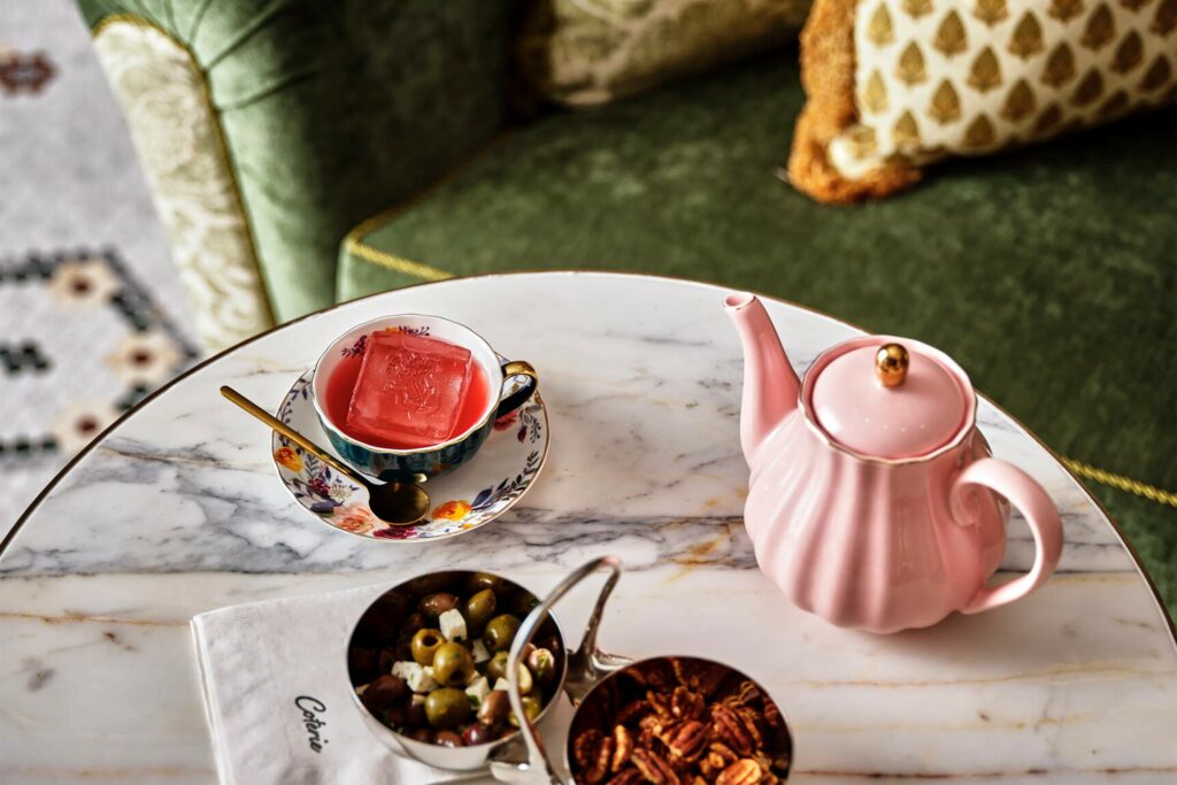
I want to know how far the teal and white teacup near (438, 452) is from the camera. 103 cm
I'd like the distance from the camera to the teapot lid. 91 cm
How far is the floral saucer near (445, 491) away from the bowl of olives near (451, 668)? 17 cm
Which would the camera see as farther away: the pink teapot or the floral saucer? The floral saucer
